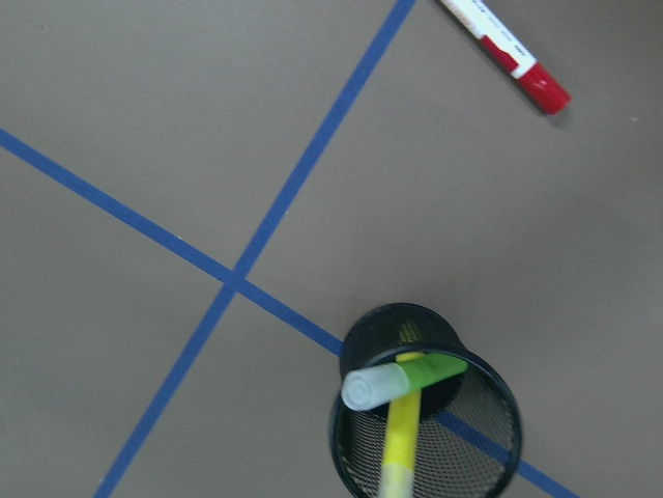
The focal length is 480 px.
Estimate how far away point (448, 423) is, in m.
0.313
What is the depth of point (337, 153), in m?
0.303
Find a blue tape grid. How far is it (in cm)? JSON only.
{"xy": [233, 279], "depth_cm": 31.4}
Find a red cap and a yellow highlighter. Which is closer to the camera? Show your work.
Red cap: pixel (537, 82), depth ≈ 28.3 cm
Yellow highlighter: pixel (397, 476), depth ≈ 22.3 cm
Depths: 22.3 < 28.3
Answer: yellow highlighter
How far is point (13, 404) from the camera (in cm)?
32.9
